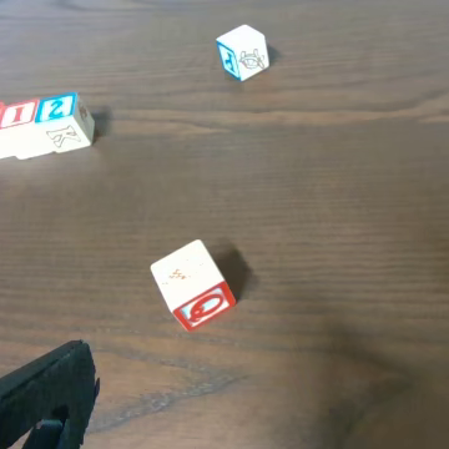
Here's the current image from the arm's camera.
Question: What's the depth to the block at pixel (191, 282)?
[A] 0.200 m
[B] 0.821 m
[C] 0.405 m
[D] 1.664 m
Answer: [A]

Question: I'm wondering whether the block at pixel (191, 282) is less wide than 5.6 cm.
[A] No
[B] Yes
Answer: [B]

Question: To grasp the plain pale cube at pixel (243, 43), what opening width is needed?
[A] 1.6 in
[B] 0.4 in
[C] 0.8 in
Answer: [A]

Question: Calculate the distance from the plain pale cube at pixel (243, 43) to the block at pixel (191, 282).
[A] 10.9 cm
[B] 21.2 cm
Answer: [B]

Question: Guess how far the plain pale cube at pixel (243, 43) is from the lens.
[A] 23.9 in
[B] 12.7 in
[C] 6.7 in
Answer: [B]

